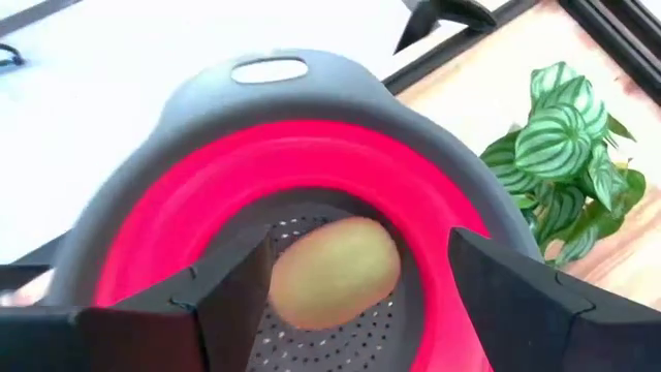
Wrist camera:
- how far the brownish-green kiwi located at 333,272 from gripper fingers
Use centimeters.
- About 5.9 cm.
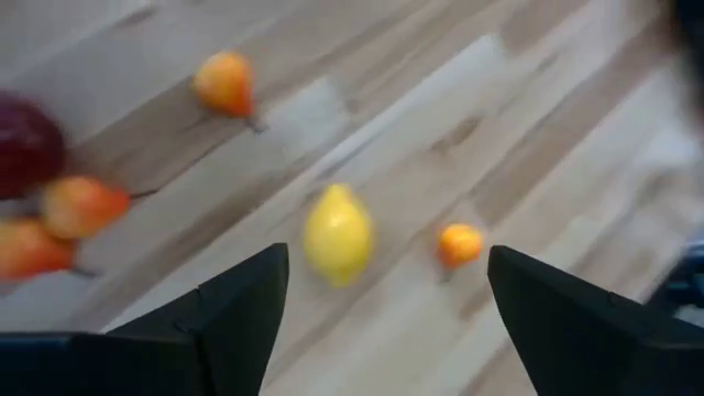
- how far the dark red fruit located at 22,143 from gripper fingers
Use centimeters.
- About 17.2 cm.
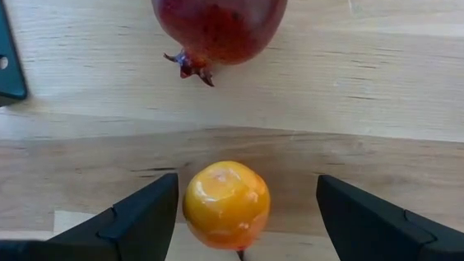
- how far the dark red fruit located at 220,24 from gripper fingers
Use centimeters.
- About 6.3 cm.
